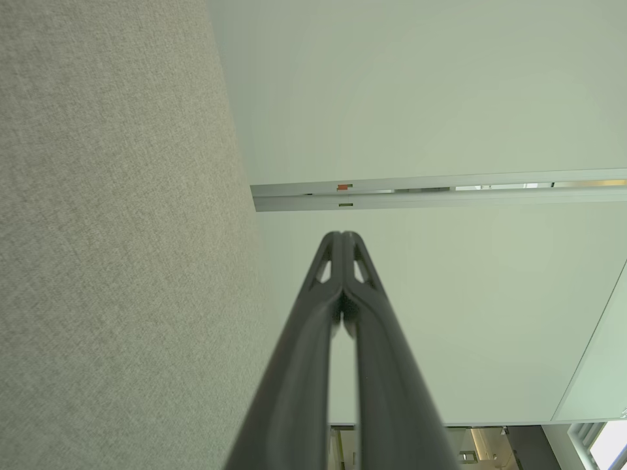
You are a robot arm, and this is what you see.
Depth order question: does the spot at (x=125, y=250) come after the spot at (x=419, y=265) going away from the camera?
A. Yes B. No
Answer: B. No
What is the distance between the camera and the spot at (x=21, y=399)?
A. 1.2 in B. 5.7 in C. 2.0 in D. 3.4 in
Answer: B. 5.7 in
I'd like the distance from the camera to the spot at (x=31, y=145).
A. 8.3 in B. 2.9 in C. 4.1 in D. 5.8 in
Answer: D. 5.8 in
